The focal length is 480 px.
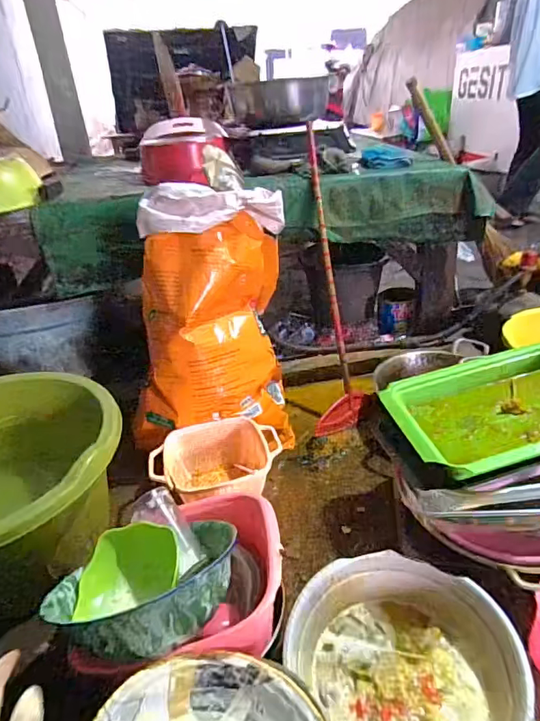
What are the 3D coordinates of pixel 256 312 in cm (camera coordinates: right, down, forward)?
(-3.4, -12.5, 123.3)

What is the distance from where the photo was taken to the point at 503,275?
5.191ft

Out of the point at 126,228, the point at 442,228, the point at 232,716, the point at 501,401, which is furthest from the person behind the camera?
the point at 442,228

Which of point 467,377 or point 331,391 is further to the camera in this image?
point 331,391

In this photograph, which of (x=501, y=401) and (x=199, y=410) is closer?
(x=501, y=401)

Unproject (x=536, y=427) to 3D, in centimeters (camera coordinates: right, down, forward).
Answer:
(50.1, 12.6, 89.8)

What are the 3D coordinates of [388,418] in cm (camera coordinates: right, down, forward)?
(23.6, 11.5, 95.0)

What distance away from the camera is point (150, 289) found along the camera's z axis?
3.745 ft

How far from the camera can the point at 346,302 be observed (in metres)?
1.771

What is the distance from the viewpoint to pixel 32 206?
1.268 meters

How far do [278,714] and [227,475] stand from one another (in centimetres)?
61.1

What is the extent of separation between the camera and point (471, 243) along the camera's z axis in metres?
1.634

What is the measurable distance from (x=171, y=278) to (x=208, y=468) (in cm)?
46.4

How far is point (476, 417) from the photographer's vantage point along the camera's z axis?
96.2 cm

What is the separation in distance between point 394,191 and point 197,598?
3.905 feet

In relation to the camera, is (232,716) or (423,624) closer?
(232,716)

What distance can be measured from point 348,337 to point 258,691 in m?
1.142

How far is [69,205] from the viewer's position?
125.1 cm

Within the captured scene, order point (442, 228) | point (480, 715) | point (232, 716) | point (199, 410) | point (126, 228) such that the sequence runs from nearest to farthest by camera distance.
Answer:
point (232, 716)
point (480, 715)
point (199, 410)
point (126, 228)
point (442, 228)

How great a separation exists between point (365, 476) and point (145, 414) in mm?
549

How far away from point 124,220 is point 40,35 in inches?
58.09

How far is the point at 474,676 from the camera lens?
0.721 meters

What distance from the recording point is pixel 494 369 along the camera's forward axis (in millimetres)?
1027
